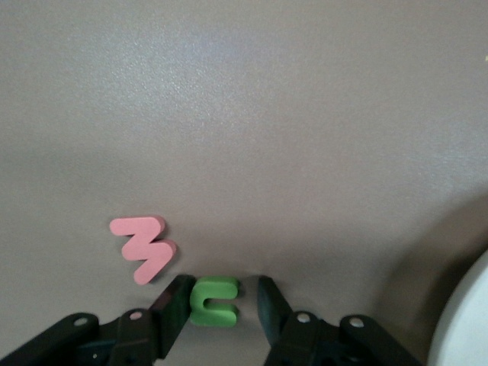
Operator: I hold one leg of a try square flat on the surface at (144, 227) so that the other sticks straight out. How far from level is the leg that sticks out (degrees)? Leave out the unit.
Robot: 89
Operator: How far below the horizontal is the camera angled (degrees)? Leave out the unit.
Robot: 87
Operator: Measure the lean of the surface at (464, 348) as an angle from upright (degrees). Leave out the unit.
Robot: 57
